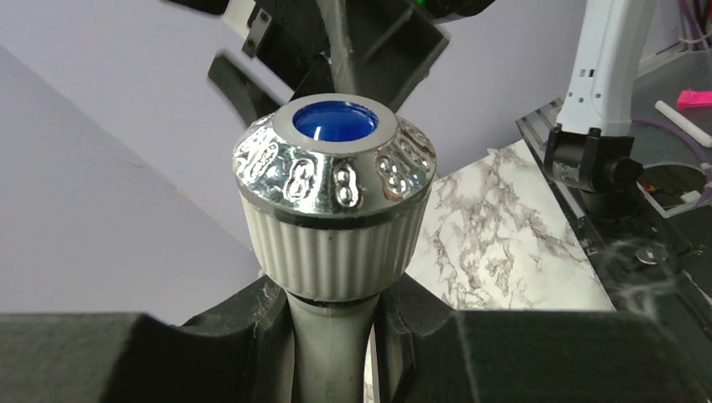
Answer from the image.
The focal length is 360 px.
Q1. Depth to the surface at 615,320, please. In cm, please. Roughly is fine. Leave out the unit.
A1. 4

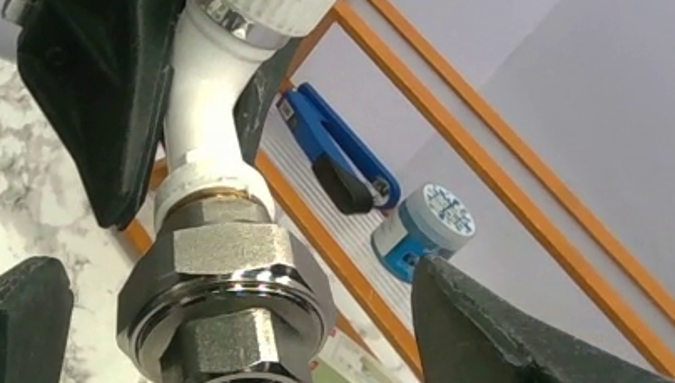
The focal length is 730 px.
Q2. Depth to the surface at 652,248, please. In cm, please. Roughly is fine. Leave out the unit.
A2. 78

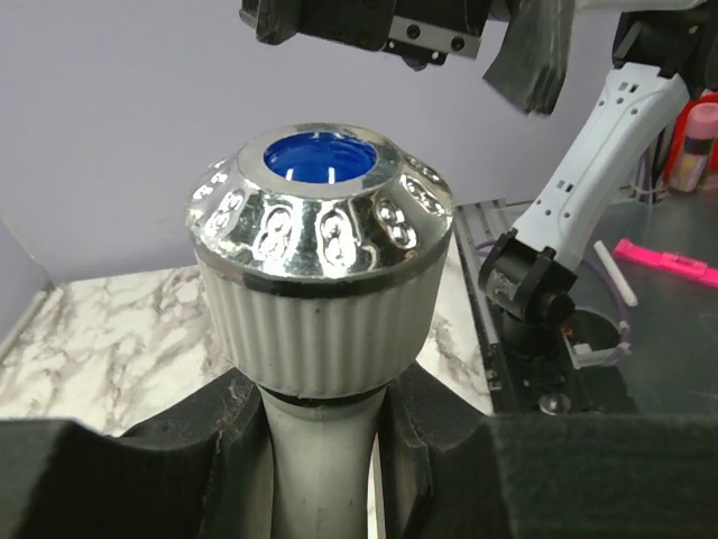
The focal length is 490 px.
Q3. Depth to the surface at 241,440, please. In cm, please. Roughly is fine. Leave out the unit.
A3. 7

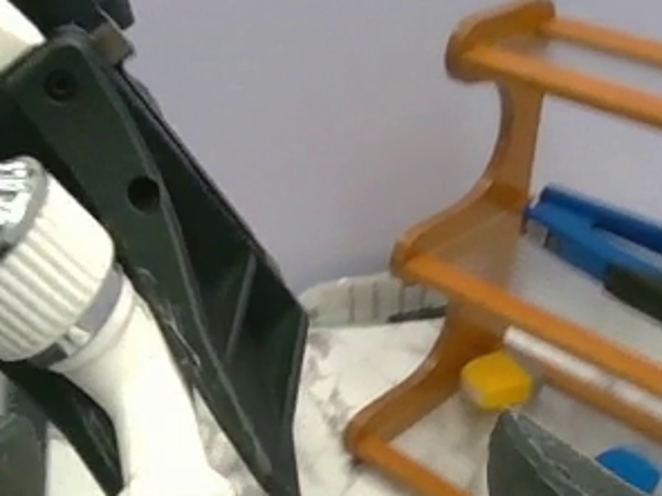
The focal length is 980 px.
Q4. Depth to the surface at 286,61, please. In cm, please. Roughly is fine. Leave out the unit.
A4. 79

